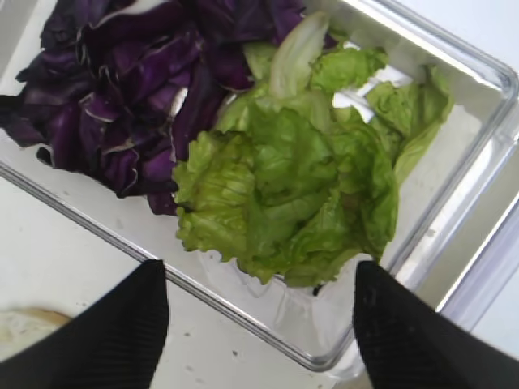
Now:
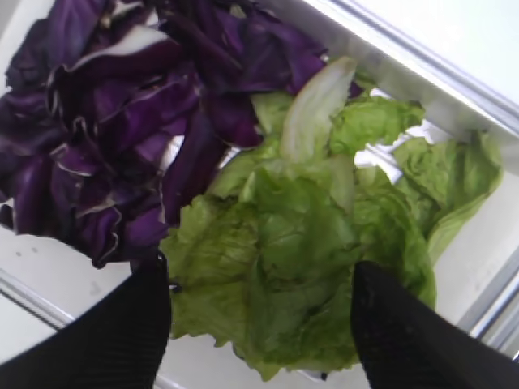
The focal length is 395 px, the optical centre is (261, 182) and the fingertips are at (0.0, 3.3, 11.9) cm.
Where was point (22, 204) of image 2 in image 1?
[57, 144]
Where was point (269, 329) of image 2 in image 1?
[265, 238]
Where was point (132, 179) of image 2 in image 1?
[147, 123]
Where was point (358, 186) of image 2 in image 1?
[335, 123]
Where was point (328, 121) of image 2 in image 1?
[308, 67]
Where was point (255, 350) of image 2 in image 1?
[254, 260]
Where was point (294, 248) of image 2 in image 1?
[283, 170]
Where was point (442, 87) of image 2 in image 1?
[398, 29]
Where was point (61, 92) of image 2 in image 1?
[88, 46]
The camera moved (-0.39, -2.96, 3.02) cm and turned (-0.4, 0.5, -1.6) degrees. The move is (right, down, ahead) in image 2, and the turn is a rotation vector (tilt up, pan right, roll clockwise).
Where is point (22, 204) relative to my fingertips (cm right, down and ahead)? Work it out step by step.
Same point in image 1: (57, 144)
Lens distortion: small
Without the rotation = (57, 144) rotated by (0.4, -0.5, 1.6) degrees = (54, 135)
Disparity in y = 135 - 204 = -69 px
Pixels from centre = 135 - 182 = -47 px
Depth = (focal length * move down - pixels from centre * move ahead) / disparity = (395 * (-2.96) - (-47) * 3.02) / (-69) = (-1169.2 - (-141.94)) / (-69) = -1027.26 / (-69) = 14.9 cm
Right of the camera = (x - centre x) * depth / focal length = (22 - 261) * 14.9 / 395 = -9.0 cm
Down from the camera = (y - centre y) * depth / focal length = (204 - 182) * 14.9 / 395 = 0.8 cm
Offset = (right, down, depth) - fingertips = (-9.0, 0.8, 14.9) - (0.0, 3.3, 11.9) = (-9.0, -2.5, 3.0) cm
Between the fingers? no
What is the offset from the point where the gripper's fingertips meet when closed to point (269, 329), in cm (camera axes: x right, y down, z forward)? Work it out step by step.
Same point in image 1: (265, 238)
Lens distortion: small
Without the rotation = (265, 238) rotated by (0.4, -0.5, 1.6) degrees = (260, 235)
Disparity in y = 235 - 329 = -94 px
Pixels from centre = 235 - 182 = 53 px
Depth = (focal length * move down - pixels from centre * move ahead) / disparity = (395 * (-2.96) - 53 * 3.02) / (-94) = (-1169.2 - 160.06) / (-94) = -1329.26 / (-94) = 14.1 cm
Right of the camera = (x - centre x) * depth / focal length = (269 - 261) * 14.1 / 395 = 0.3 cm
Down from the camera = (y - centre y) * depth / focal length = (329 - 182) * 14.1 / 395 = 5.2 cm
Offset = (right, down, depth) - fingertips = (0.3, 5.2, 14.1) - (0.0, 3.3, 11.9) = (0.3, 1.9, 2.2) cm
Between the fingers? no
